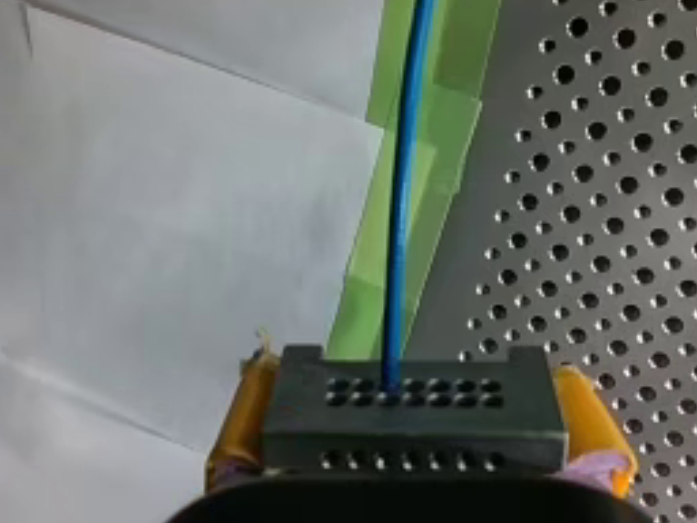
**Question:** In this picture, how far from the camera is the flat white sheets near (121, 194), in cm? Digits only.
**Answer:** 45.9

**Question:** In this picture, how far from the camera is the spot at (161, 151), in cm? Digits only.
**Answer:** 43.6

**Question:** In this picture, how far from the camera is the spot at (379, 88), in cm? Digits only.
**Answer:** 37.8

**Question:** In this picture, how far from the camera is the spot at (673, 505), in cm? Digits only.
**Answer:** 41.5

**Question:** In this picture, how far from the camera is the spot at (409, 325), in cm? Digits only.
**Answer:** 42.2

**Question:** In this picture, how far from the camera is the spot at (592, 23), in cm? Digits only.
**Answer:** 33.7

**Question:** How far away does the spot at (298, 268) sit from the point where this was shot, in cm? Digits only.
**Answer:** 43.3

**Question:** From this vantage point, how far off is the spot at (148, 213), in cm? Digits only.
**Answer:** 45.7

